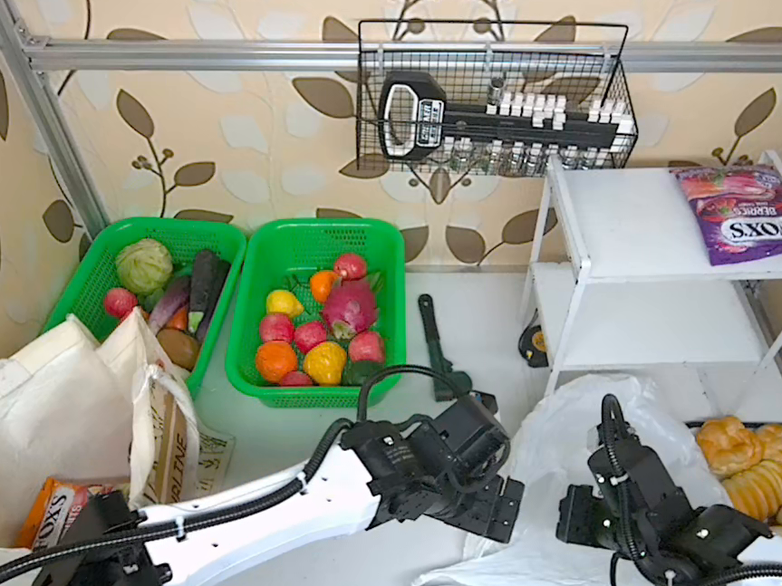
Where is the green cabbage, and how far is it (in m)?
(144, 265), 1.119 m
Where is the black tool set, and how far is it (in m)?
(416, 117), 0.849 m
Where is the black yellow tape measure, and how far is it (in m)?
(529, 343), 1.099 m
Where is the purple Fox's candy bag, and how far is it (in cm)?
(746, 213), 78.8 cm
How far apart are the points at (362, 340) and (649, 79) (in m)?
0.576
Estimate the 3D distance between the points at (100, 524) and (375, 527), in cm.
22.3
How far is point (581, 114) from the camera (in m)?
0.835
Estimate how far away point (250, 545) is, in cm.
47.3
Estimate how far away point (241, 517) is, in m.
0.472
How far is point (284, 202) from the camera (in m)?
1.142
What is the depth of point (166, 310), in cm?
107.6
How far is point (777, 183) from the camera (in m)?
0.825
